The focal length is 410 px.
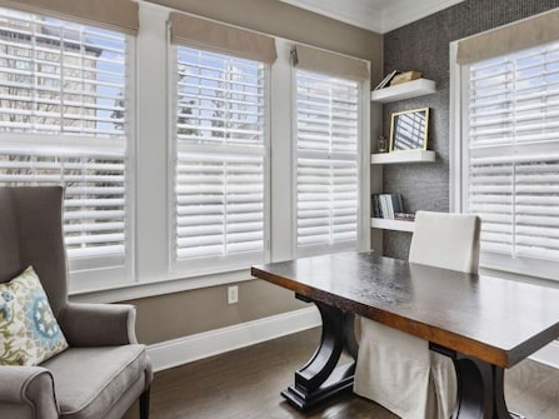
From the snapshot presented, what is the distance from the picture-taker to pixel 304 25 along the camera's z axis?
10.9ft

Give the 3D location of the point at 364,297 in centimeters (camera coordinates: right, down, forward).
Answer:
(37, 38, 178)

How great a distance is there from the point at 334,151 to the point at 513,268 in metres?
1.64

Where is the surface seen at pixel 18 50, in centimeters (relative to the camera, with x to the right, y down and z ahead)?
(-142, -87, 218)

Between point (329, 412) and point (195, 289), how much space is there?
1.20 metres

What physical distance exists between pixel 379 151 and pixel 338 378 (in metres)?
2.14

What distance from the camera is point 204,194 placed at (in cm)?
286

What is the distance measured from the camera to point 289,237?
10.8 feet

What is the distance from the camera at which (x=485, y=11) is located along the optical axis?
118 inches

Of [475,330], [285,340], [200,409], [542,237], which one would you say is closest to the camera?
[475,330]

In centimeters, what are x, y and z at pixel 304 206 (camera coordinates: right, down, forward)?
(21, -3, 339)

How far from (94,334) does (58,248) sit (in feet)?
1.59

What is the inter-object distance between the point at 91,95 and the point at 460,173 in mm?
2730

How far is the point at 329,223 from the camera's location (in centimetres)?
354

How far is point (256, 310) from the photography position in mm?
3200

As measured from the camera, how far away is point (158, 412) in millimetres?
2247

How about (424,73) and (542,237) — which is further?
(424,73)

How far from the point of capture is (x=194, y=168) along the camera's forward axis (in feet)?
9.23

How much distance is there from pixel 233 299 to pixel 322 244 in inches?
36.0

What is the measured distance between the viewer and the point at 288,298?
336cm

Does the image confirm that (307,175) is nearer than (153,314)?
No

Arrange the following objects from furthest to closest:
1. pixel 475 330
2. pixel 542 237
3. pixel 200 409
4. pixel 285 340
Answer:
pixel 285 340
pixel 542 237
pixel 200 409
pixel 475 330

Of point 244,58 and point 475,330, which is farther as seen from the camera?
point 244,58
